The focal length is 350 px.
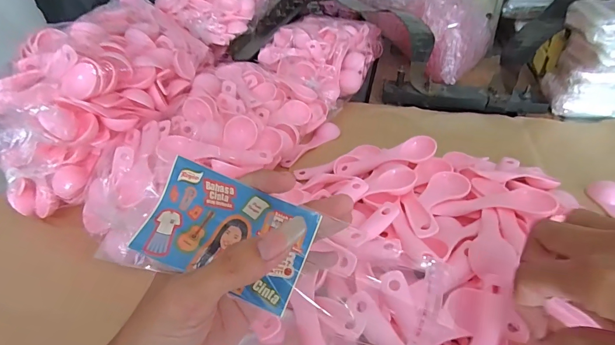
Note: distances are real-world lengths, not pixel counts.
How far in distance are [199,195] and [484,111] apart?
48.7 cm

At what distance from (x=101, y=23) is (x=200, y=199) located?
0.411 m

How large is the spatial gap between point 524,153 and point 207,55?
466 millimetres

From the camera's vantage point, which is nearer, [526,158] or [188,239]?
[188,239]

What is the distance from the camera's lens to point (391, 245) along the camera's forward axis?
11.48 inches

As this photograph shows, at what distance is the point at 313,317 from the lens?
0.824 feet

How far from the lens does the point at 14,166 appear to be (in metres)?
0.372

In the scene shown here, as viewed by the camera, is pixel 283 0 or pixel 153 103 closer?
pixel 153 103

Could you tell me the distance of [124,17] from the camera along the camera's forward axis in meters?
0.506

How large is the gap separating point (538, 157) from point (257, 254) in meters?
0.428

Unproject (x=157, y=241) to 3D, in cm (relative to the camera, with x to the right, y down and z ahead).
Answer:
(-8.3, 3.8, 19.4)

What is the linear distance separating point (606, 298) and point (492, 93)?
444 millimetres

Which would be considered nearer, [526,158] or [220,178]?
[220,178]

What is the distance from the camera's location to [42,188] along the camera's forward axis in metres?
0.384

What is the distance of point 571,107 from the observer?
50.6cm

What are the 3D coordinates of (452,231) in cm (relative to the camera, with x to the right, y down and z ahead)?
(12.4, 5.1, 30.0)

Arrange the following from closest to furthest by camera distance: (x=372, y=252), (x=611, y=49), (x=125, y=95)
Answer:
(x=372, y=252), (x=125, y=95), (x=611, y=49)

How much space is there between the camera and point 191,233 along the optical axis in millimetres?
199

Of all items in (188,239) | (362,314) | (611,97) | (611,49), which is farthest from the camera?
(611,97)

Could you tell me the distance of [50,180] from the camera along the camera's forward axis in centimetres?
37.8

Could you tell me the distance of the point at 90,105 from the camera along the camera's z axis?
12.83 inches

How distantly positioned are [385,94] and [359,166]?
0.204m

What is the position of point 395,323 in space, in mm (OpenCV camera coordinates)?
(62, 107, 251)
